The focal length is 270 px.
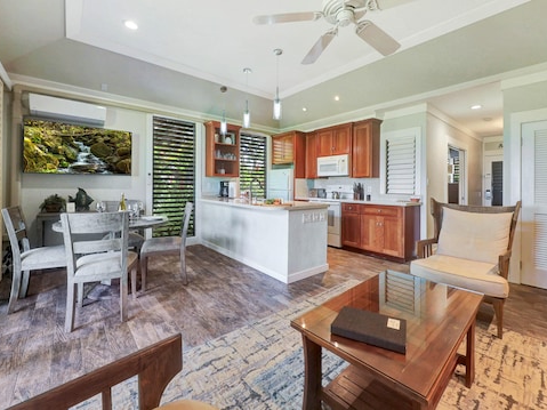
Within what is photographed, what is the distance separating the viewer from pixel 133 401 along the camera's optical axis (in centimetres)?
145

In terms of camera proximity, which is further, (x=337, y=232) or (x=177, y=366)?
(x=337, y=232)

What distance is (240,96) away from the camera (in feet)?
16.2

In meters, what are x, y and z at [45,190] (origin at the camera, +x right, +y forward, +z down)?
(-3.25, 3.96, -0.21)

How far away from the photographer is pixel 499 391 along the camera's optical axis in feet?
4.74

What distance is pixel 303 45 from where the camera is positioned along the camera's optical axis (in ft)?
10.9

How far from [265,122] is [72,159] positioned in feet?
11.7

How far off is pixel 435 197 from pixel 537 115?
195 centimetres

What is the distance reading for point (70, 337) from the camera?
2060 millimetres

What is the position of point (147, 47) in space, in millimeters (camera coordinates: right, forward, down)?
(-1588, 3465, -2010)

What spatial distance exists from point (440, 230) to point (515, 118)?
1.66 m

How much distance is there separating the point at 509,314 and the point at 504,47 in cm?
279

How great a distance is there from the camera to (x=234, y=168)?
5481 mm

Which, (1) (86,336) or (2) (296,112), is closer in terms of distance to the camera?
(1) (86,336)

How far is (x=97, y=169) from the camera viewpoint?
4.20m

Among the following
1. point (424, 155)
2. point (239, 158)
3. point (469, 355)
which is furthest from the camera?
point (239, 158)

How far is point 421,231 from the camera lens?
429 cm

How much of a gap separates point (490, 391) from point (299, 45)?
368cm

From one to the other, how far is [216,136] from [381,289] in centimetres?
427

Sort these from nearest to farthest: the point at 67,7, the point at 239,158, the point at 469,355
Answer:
the point at 469,355
the point at 67,7
the point at 239,158

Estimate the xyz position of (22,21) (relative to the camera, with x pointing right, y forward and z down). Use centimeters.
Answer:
(-246, 272, -181)

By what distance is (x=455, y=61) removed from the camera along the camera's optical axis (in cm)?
319

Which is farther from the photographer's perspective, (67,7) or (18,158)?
(18,158)
